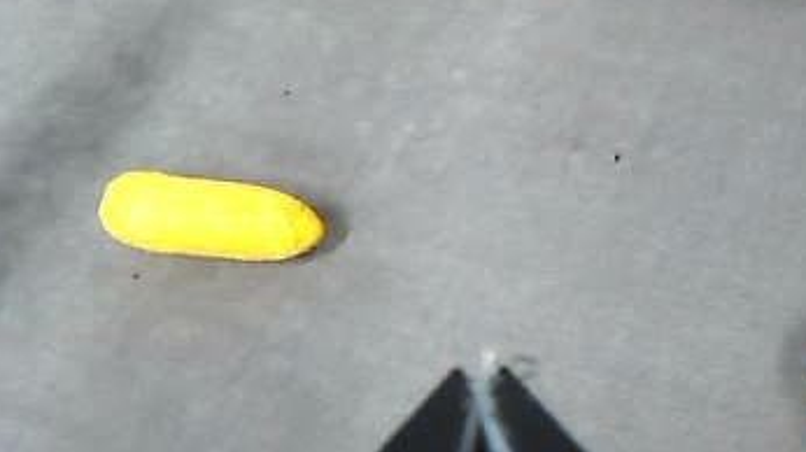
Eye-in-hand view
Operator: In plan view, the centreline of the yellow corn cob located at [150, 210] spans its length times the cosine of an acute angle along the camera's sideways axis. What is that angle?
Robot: 18 degrees
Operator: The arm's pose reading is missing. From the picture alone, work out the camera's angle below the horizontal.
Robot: 53 degrees
